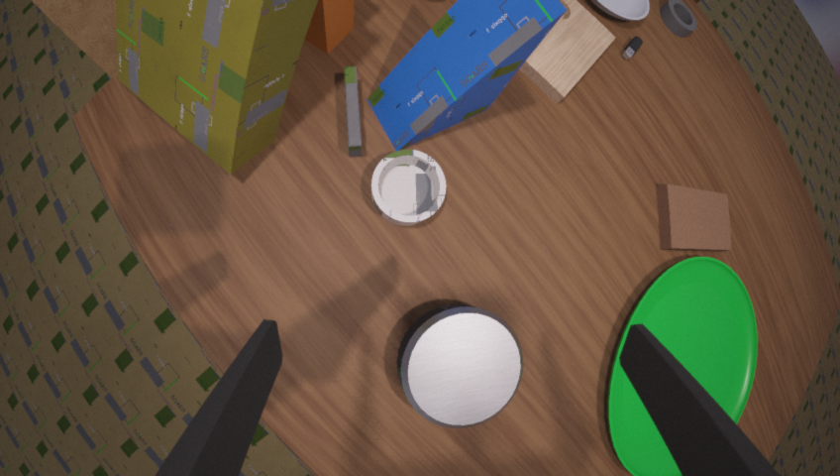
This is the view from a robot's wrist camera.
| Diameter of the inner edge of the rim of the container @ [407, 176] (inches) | 1.7 inches |
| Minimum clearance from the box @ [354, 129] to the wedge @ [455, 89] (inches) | 0.3 inches |
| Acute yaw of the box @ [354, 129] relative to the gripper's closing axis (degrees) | 82 degrees |
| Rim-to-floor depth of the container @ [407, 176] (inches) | 0.8 inches |
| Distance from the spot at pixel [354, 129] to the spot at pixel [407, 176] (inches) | 2.1 inches |
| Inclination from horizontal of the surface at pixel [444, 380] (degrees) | 0 degrees |
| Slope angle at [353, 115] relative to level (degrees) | 0 degrees |
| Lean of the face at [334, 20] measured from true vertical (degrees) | 0 degrees |
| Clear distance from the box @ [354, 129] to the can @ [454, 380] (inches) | 4.8 inches |
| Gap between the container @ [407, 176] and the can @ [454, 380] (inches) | 2.4 inches |
